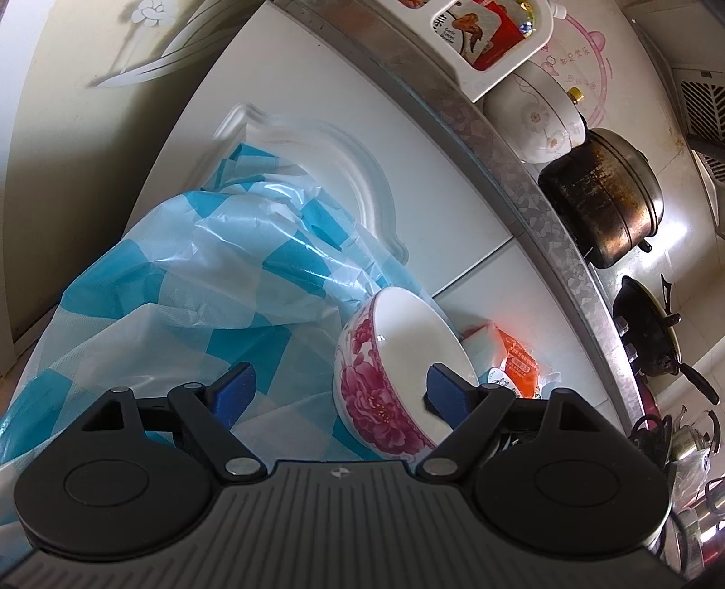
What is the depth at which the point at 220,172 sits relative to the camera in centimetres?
34.7

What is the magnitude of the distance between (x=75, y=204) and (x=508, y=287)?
2.057 feet

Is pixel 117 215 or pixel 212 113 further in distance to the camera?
pixel 117 215

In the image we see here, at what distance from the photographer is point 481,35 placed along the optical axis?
24.6cm

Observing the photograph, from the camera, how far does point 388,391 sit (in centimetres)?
15.9

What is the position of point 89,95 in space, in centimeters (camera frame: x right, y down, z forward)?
(-29.5, -22.1, 25.6)

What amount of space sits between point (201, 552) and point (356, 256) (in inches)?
12.48

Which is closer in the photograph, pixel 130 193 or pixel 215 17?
pixel 215 17

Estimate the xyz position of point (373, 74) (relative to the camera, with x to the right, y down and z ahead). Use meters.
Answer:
(0.029, -0.210, 0.286)

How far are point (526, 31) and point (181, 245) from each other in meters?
0.365

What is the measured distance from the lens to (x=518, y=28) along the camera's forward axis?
230mm

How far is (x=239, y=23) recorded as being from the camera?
335 mm

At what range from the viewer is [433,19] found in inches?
9.69

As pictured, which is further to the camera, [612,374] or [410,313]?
[612,374]

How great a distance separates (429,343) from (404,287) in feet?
0.543

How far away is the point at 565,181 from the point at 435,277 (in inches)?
13.70

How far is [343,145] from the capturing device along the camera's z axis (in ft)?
1.096

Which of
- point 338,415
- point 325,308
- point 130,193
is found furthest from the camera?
point 130,193

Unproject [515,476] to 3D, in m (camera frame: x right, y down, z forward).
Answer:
(0.034, 0.038, 0.052)

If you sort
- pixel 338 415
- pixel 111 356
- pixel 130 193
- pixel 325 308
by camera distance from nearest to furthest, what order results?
pixel 111 356
pixel 338 415
pixel 325 308
pixel 130 193

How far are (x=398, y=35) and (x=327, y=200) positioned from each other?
18.7cm

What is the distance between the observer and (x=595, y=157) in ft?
1.450

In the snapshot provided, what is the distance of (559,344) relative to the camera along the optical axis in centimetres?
40.5
